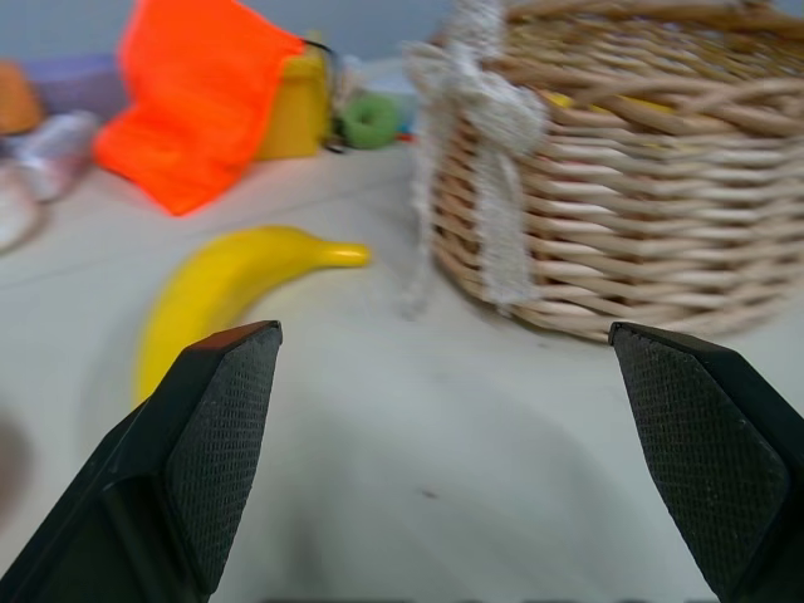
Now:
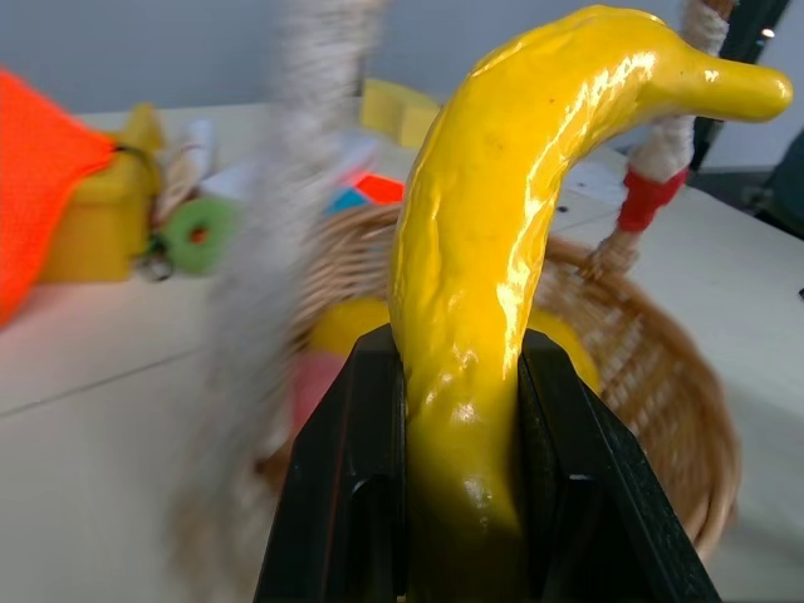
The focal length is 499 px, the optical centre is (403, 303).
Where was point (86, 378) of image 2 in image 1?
[301, 204]
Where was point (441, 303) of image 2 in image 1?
out of view
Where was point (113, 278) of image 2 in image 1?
[306, 153]
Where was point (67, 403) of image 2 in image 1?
[291, 216]
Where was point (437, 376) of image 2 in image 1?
out of view
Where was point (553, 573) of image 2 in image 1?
on the gripper
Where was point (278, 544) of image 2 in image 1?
on the gripper
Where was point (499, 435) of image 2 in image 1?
out of view
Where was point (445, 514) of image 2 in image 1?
out of view
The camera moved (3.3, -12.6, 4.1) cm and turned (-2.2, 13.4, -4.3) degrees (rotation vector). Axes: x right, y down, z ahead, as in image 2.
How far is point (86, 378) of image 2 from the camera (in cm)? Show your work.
Match in image 1: (301, 204)
Lens distortion: small
Corrected for the turn = (301, 204) rotated by (2.2, -13.4, 4.3) degrees = (179, 162)
Shift in y = 162 - 378 = -216 px
Pixels from centre = 162 - 303 = -141 px
Depth = (focal length * move down - pixels from centre * move ahead) / shift = (499 * (-12.6) - (-141) * 4.1) / (-216) = (-6287.4 - (-578.1)) / (-216) = -5709.3 / (-216) = 26.4 cm
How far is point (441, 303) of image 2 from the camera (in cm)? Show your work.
Match in image 1: out of view, so can't triangulate
Depth by eye ~ 7.3 cm
